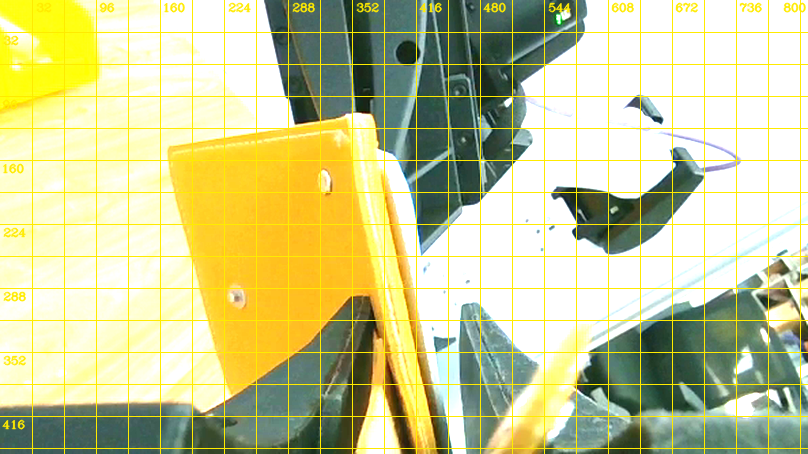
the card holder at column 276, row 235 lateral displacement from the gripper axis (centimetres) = left by 3.5
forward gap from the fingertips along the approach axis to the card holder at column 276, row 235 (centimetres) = 0.7
